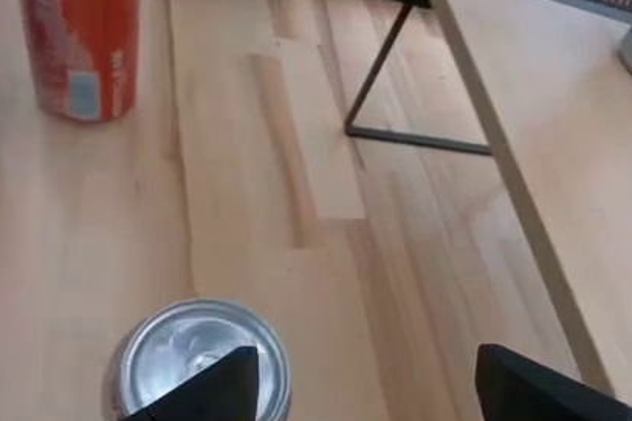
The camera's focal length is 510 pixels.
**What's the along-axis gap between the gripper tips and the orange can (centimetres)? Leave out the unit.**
21.3

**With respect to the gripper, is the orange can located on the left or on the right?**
left

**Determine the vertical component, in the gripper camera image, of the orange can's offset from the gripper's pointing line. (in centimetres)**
8.9 up

